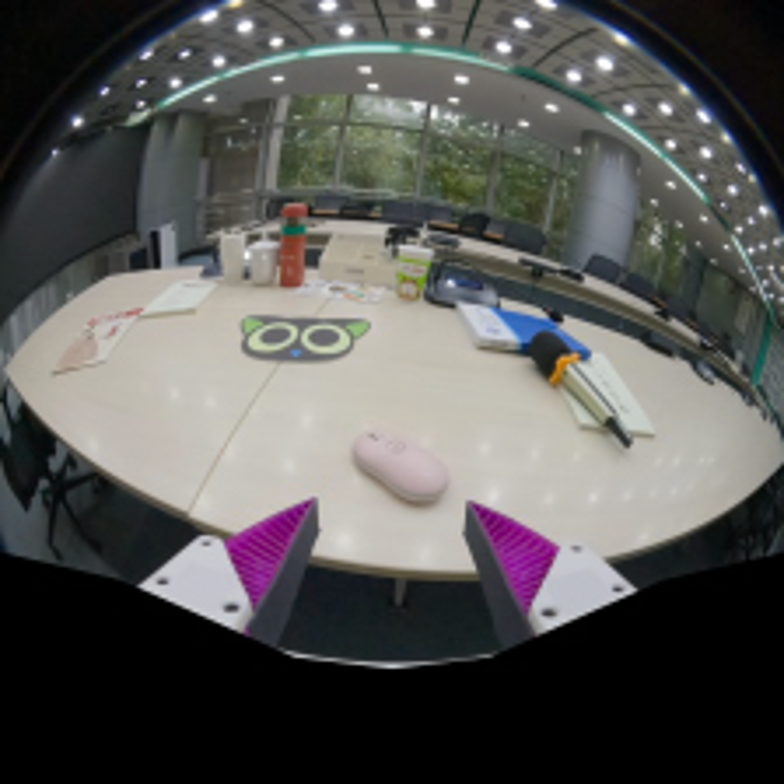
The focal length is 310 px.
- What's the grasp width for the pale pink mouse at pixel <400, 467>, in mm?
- Looks like 48 millimetres.
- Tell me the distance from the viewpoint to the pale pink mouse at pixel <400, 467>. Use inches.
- Roughly 11.1 inches.
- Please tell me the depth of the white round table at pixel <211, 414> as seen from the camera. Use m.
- About 0.333 metres from the camera.
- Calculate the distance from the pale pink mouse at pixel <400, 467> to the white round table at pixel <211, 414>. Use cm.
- Around 24.1 centimetres, point to point.
